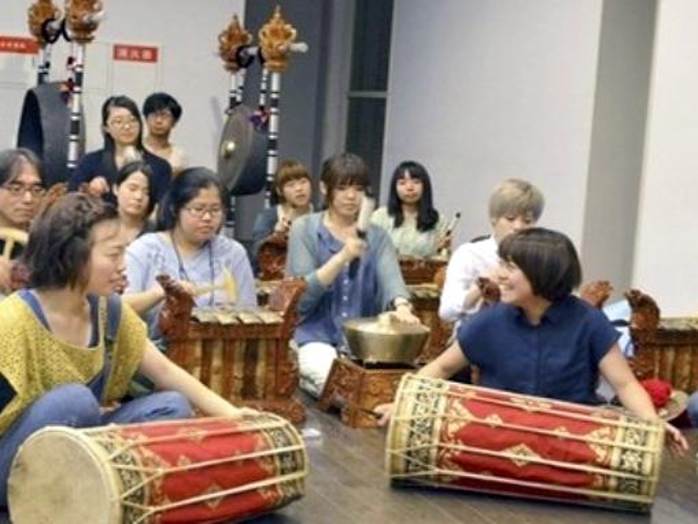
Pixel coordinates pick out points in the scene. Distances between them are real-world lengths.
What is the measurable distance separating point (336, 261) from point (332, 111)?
609 cm

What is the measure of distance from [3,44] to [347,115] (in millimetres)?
3097

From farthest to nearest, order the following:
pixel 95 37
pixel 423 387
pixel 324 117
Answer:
pixel 324 117 > pixel 95 37 > pixel 423 387

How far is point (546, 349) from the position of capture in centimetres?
402

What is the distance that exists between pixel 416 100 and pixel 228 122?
1.31 metres

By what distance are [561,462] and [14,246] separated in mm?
1673

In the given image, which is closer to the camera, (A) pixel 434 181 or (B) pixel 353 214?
(B) pixel 353 214

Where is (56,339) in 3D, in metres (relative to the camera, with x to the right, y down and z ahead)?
(-0.66, 0.18, 3.36)

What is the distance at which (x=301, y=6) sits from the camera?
1137cm

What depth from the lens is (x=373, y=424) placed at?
475 cm

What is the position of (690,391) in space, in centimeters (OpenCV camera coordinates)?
(122, 46, 525)

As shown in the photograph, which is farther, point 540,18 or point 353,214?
point 540,18

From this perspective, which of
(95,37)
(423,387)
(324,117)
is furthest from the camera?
(324,117)

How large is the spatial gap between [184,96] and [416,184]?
105 inches

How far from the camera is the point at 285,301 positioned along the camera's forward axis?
4.65 m

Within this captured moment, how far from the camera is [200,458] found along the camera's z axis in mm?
3241

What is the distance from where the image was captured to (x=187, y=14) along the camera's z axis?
29.0 feet

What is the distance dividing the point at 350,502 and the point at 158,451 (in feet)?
2.60

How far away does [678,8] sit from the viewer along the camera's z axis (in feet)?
21.4

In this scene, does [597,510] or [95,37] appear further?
[95,37]

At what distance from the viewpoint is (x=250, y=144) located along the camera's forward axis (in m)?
8.24

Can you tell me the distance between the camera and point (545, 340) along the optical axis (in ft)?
13.2

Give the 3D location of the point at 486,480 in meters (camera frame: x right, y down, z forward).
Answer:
(0.35, 0.56, 3.80)
